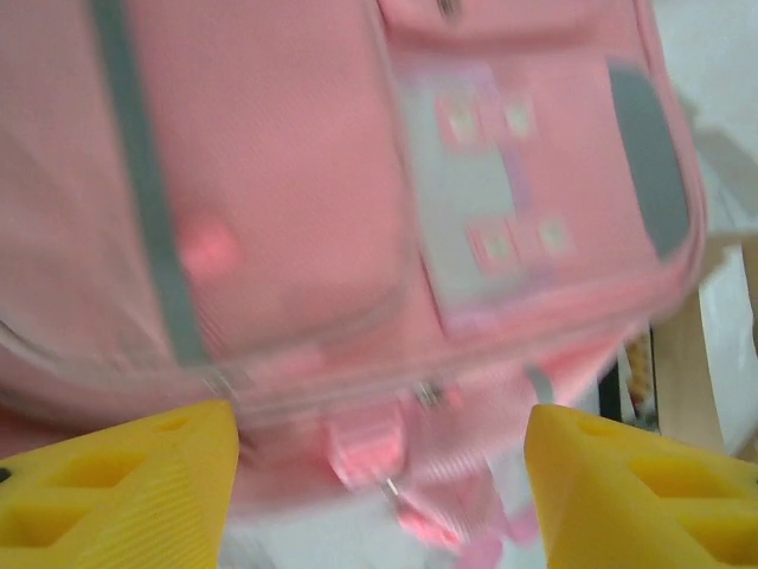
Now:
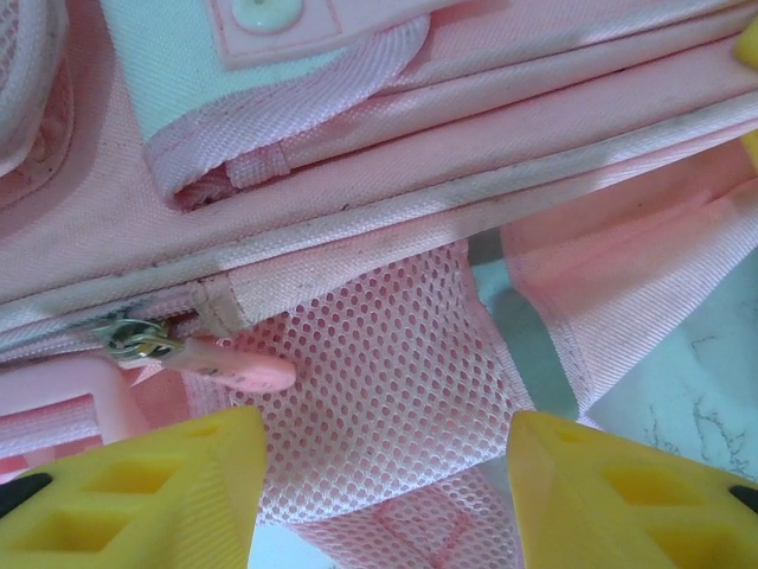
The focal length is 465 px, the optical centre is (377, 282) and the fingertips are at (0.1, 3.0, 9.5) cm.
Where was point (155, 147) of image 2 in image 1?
[459, 309]
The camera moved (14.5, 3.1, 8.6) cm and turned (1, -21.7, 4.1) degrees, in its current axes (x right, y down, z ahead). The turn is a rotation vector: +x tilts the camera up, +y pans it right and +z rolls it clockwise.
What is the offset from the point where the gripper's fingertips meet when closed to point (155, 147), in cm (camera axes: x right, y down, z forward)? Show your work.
Match in image 1: (459, 309)
Lens distortion: small
With the camera's turn undone = (459, 309) rotated by (-1, 21.7, -4.1) degrees = (667, 308)
Parallax in x = 667 - 155 = 512 px
Pixels from centre = 667 - 377 = 290 px
Depth = (focal length * move right - pixels from centre * move ahead) / parallax = (465 * 14.5 - 290 * 8.6) / 512 = (6742.5 - 2494) / 512 = 4248.5 / 512 = 8.3 cm
Right of the camera = (x - centre x) * depth / focal length = (155 - 377) * 8.3 / 465 = -4.0 cm
Down from the camera = (y - centre y) * depth / focal length = (147 - 282) * 8.3 / 465 = -2.4 cm
Offset = (right, down, depth) - fingertips = (-4.0, -2.4, 8.3) - (0.1, 3.0, 9.5) = (-4.1, -5.4, -1.2) cm
Between the fingers? no
